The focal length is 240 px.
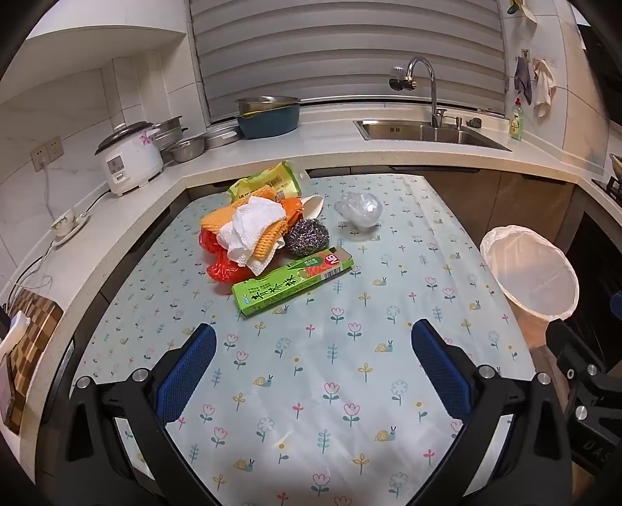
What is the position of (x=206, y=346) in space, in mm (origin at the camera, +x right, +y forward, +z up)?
(-49, 97, -43)

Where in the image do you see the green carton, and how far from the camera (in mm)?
(292,282), 307 mm

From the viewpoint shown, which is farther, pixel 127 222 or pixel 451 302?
pixel 127 222

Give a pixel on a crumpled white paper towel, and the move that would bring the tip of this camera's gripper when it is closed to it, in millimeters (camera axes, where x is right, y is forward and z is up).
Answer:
[253,230], offset (-78, 183, 65)

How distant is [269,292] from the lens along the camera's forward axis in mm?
300

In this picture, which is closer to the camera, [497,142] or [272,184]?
[272,184]

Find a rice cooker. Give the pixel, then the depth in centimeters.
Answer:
(130,158), 59.3 centimeters

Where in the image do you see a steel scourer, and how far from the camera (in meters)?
[308,236], 0.361 meters

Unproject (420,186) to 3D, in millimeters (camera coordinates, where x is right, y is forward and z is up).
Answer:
(262, 519, 159)

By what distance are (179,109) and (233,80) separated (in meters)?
0.335

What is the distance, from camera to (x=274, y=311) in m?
0.300

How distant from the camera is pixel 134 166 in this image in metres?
0.618

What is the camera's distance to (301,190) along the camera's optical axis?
457 mm

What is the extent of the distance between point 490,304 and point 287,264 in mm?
303

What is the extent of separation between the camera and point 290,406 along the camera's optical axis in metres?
0.201

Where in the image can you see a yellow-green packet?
[272, 181]

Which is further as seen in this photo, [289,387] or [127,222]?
[127,222]

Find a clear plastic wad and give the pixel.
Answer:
[360,208]

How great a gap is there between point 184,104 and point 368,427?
1.432 meters

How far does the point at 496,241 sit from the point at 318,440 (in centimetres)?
47.8

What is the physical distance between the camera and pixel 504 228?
0.387 meters

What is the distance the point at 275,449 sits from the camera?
16.6 centimetres

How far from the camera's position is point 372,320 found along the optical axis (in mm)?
269
